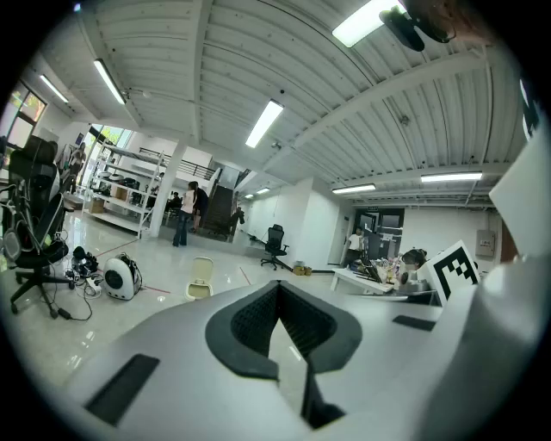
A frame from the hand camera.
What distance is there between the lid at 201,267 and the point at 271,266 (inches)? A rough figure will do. 101 in.
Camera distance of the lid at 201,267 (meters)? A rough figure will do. 0.97 m.
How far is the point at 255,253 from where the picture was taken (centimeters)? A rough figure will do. 380 cm.
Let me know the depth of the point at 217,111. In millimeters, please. 1899 mm.
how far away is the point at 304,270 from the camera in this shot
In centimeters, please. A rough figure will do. 322 cm.
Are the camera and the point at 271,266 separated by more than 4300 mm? No.
